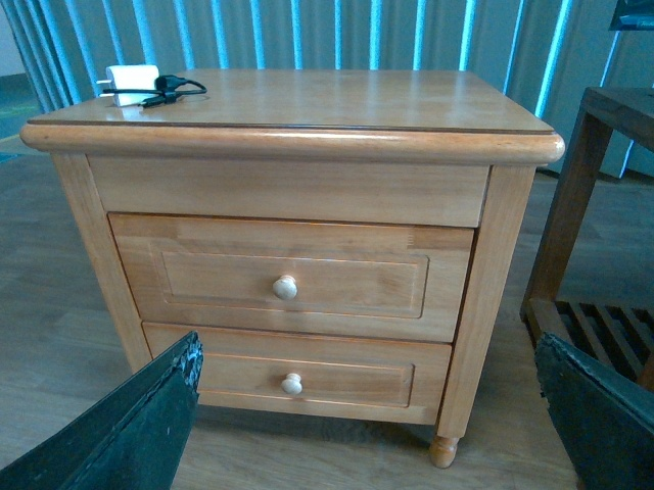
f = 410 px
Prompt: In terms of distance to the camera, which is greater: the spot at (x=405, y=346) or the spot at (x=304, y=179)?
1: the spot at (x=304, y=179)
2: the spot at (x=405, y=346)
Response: 2

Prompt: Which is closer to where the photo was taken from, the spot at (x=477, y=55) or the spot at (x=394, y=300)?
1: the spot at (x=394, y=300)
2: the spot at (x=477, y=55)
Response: 1

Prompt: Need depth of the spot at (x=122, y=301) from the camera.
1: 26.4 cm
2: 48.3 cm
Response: 2

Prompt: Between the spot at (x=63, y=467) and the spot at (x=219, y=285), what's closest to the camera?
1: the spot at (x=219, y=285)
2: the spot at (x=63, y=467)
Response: 2

